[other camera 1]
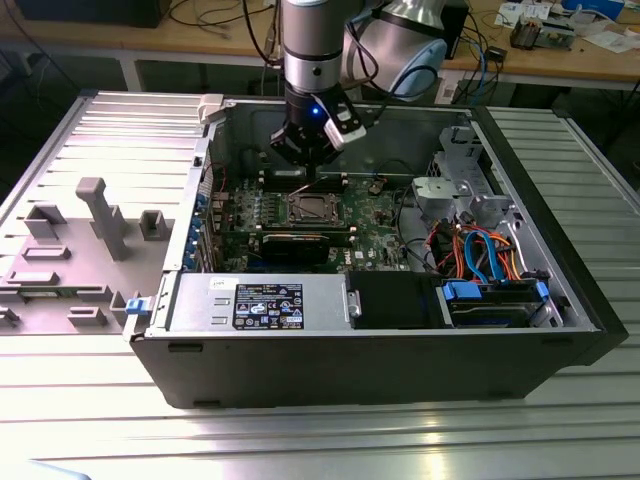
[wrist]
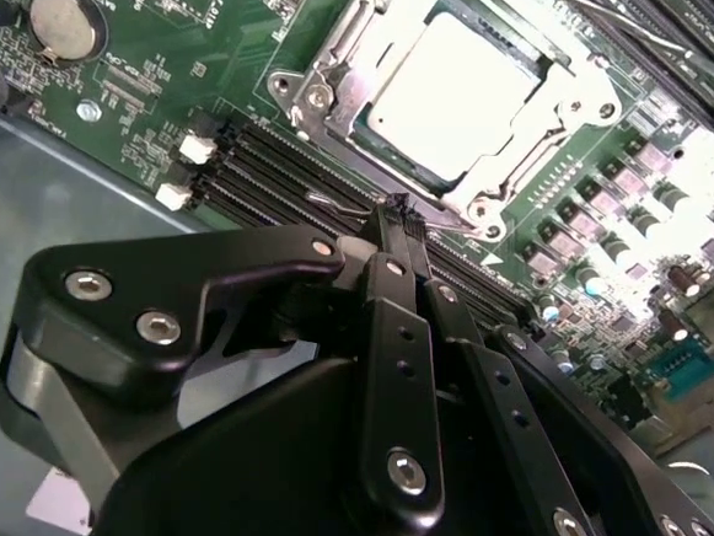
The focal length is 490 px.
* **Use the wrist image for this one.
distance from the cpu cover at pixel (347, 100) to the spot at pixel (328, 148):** 2 centimetres.
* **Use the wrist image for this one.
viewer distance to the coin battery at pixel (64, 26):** 15 centimetres.
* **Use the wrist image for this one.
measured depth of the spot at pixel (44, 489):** 10 centimetres.
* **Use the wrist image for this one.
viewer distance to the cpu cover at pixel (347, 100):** 16 centimetres.
